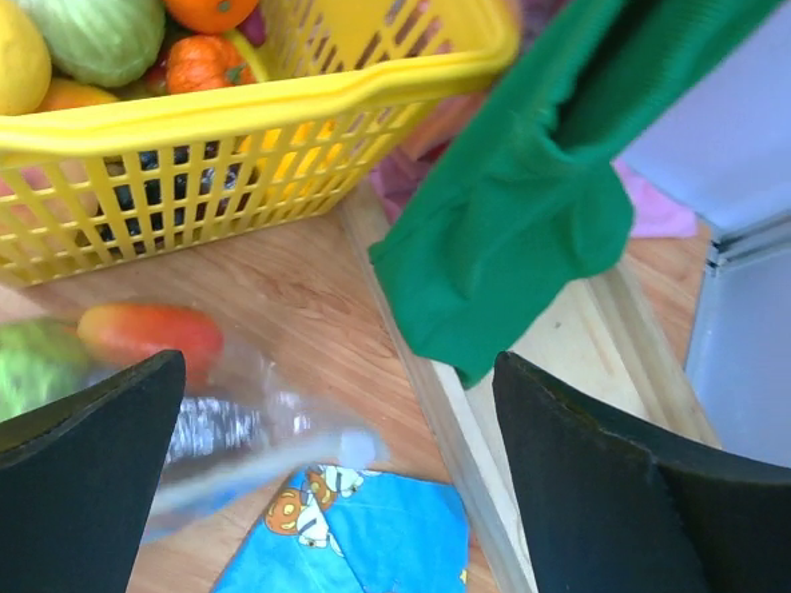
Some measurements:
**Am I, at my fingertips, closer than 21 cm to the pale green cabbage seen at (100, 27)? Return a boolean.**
False

